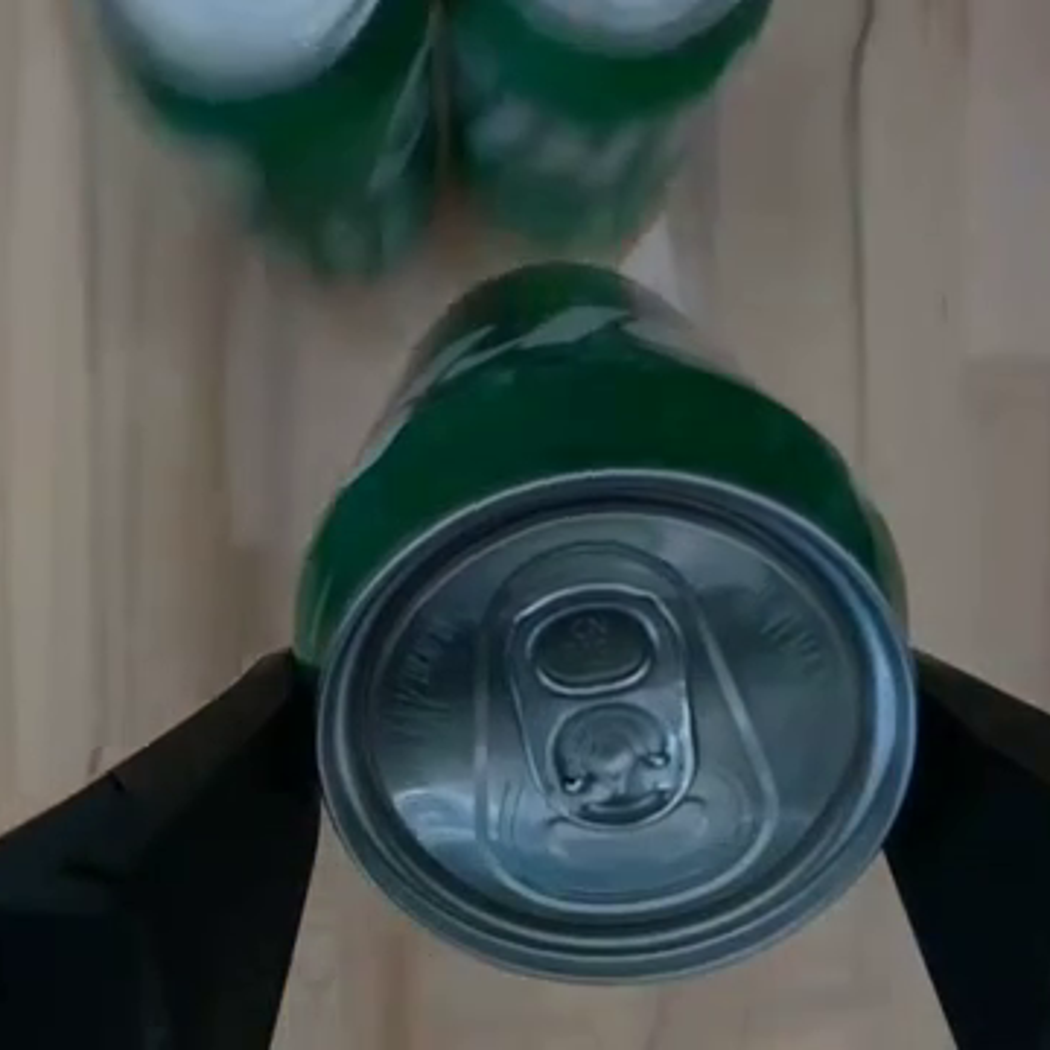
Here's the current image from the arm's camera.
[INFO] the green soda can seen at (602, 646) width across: 62 mm
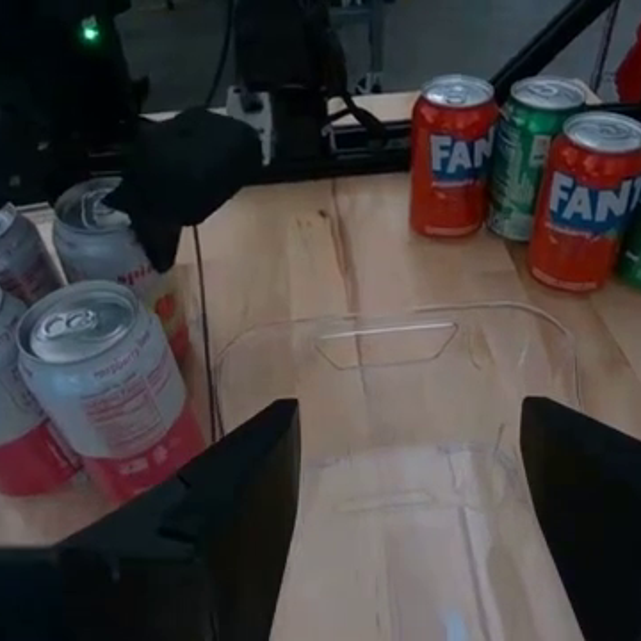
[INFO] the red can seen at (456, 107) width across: 60 mm
